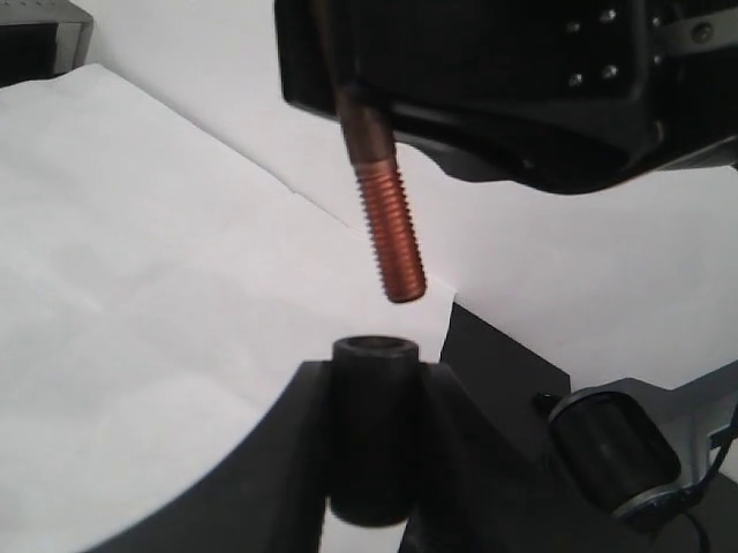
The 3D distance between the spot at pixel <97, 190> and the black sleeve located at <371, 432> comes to 54 centimetres.
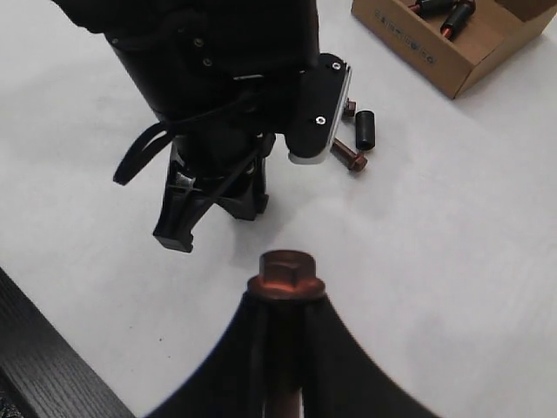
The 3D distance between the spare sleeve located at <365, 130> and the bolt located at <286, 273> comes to 31 centimetres.
